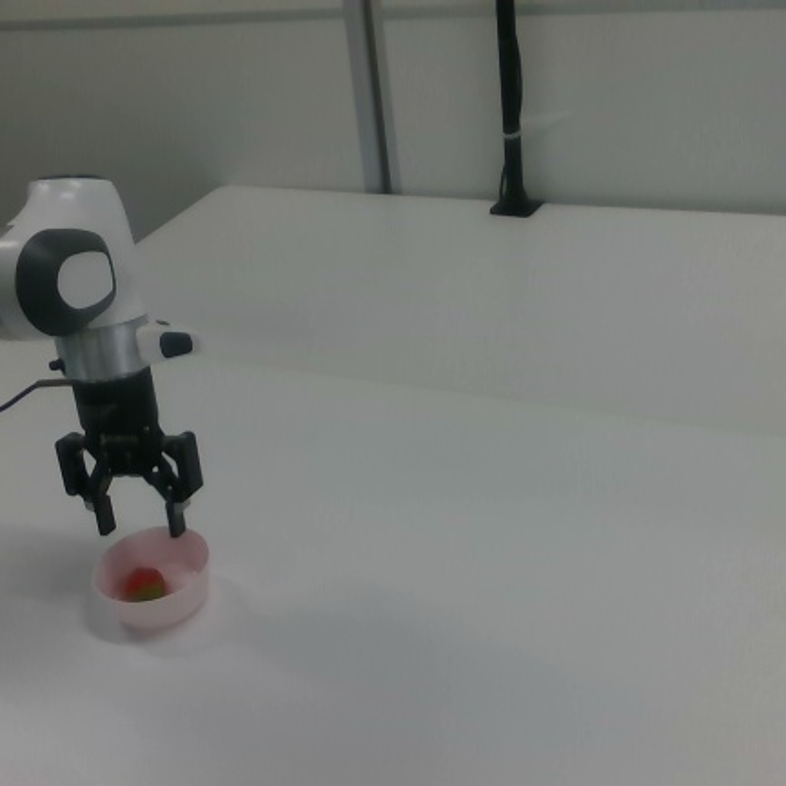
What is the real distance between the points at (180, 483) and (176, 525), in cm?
5.0
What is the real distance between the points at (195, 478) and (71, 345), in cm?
17.4
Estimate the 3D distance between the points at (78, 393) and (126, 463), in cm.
8.6
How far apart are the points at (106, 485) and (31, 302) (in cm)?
26.7
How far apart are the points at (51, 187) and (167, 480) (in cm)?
29.8
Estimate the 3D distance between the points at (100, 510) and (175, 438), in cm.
12.3
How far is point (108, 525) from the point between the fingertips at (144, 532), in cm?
3.9
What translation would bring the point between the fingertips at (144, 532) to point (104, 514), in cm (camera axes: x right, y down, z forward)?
-4.0, -1.8, 0.1
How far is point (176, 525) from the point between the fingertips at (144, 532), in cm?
4.6
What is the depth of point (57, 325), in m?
0.92
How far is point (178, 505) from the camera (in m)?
1.07
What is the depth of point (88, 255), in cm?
92.8
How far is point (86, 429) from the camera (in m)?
1.04
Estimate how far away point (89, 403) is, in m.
1.02
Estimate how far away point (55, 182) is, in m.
0.95
